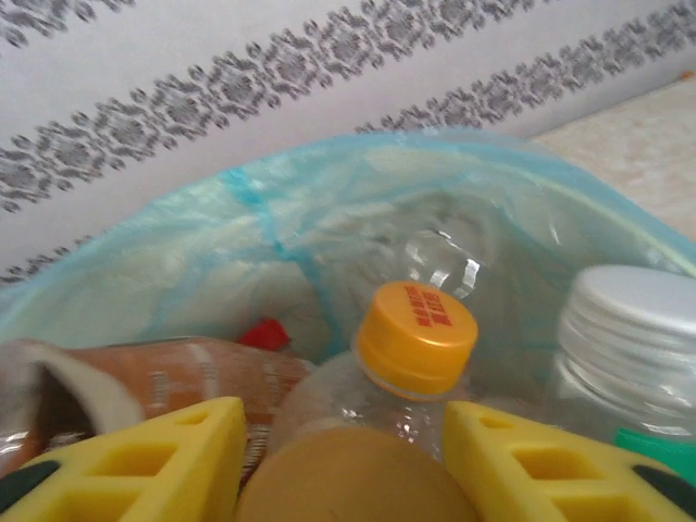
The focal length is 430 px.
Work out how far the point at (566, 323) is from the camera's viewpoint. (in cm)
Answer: 11.5 centimetres
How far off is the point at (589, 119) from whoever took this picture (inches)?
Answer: 22.9 inches
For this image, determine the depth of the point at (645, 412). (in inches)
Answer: 4.0 inches
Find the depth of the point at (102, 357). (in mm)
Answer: 165 millimetres
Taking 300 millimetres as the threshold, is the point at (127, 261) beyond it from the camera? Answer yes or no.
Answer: no
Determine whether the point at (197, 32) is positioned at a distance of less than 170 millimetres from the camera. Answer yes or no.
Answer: no
